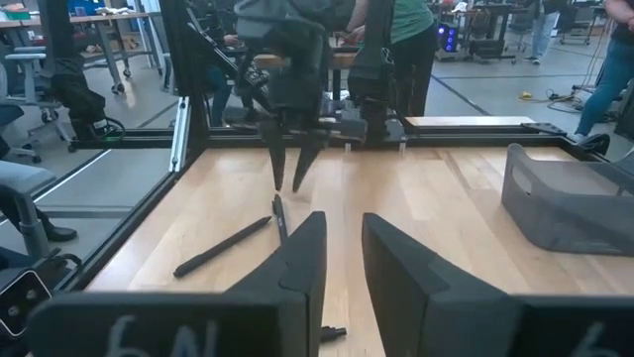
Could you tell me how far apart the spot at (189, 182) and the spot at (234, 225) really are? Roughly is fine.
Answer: ~162 millimetres
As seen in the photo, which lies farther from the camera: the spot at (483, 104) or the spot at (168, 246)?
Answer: the spot at (483, 104)
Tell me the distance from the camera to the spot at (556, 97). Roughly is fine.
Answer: ~3509 millimetres
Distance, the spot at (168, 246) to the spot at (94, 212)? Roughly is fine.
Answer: ~2015 millimetres
